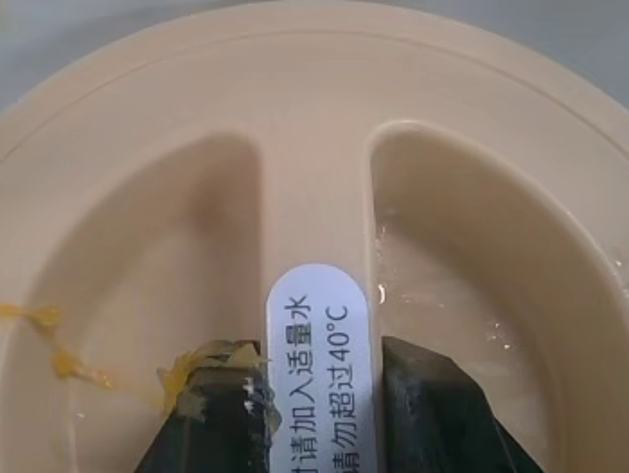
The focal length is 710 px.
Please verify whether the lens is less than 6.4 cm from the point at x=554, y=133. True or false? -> False
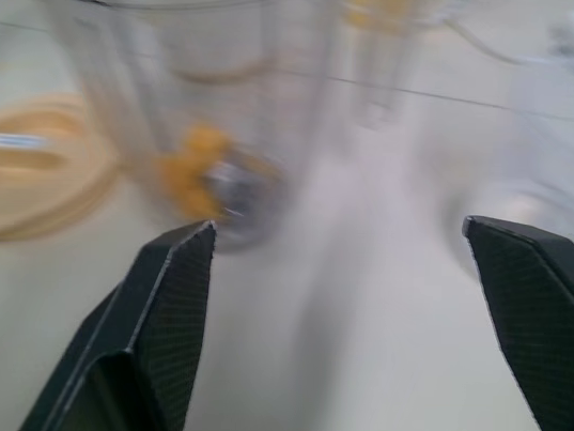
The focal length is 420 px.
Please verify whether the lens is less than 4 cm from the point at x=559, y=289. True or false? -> False
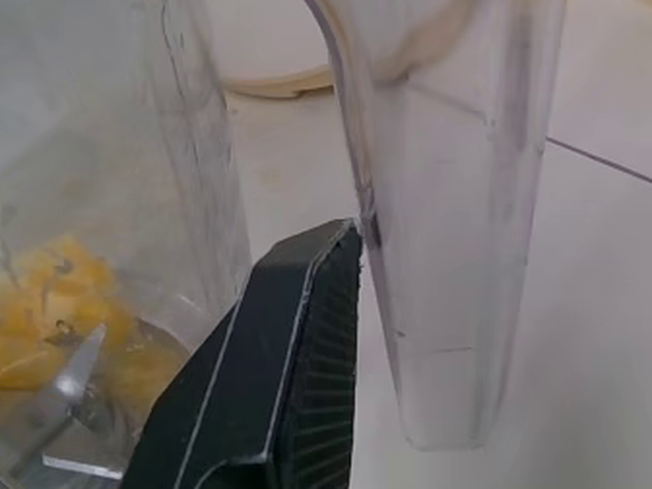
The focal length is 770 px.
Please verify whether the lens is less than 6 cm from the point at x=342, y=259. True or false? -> False
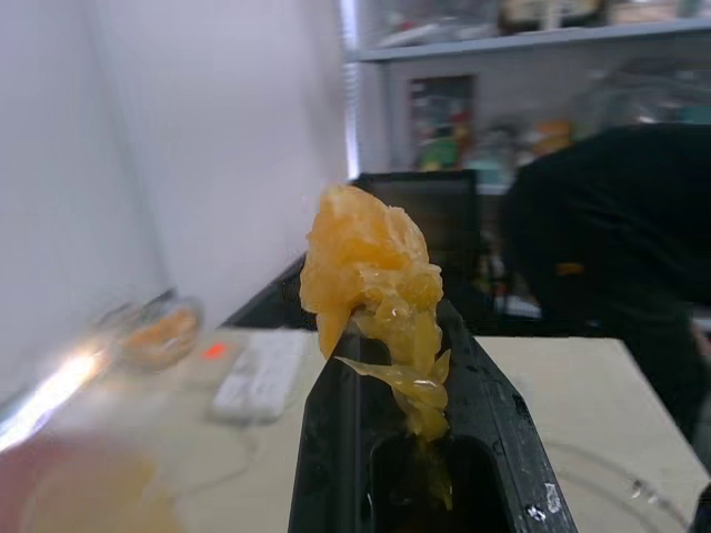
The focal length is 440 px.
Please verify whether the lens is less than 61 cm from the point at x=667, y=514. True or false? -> True
